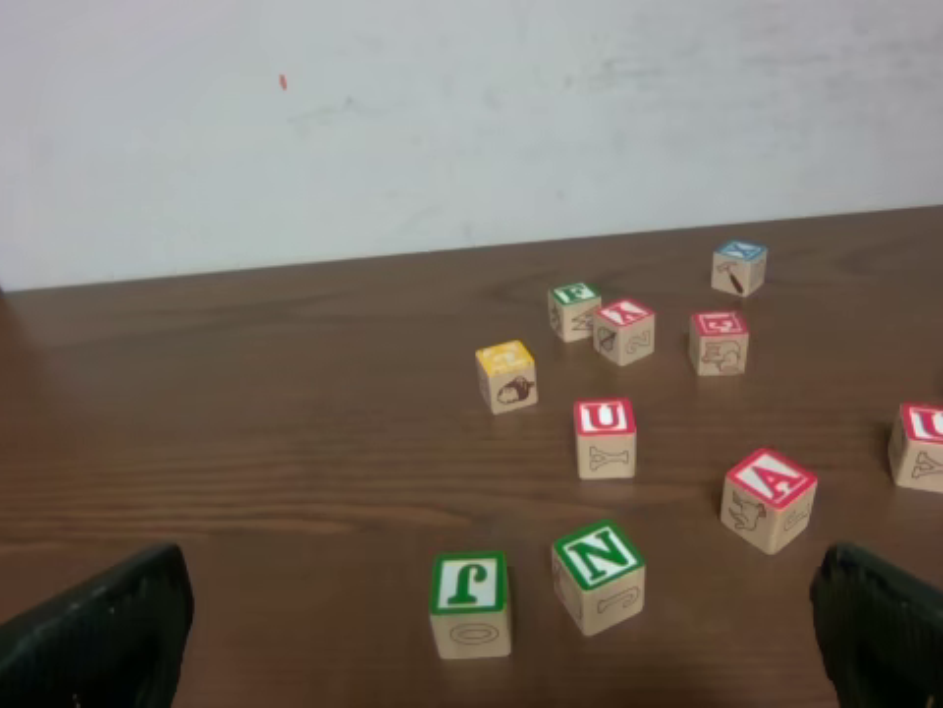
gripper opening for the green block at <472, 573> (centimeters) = 3.0
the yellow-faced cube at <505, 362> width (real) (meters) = 0.034
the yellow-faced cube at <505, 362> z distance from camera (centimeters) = 38.9
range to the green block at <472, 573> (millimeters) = 262
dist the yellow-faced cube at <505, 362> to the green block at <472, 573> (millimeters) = 154
